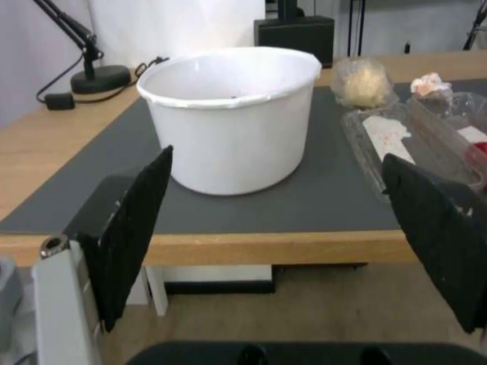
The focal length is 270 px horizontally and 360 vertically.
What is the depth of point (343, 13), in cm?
282.3
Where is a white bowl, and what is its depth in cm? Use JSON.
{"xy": [230, 107], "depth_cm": 25.4}
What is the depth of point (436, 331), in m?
1.030
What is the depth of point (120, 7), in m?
0.842
